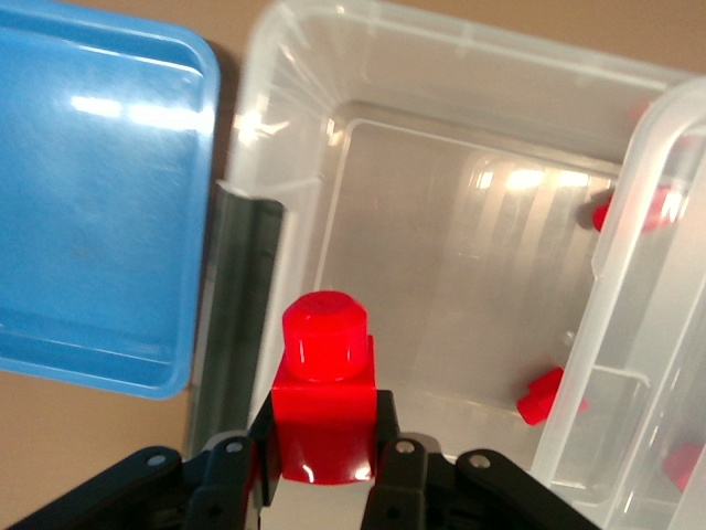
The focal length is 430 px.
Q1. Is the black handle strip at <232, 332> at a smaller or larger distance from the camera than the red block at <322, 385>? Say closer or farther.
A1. Farther.

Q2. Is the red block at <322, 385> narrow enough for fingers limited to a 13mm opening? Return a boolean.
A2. False

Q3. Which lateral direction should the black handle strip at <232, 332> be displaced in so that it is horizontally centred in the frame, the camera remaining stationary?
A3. Right.

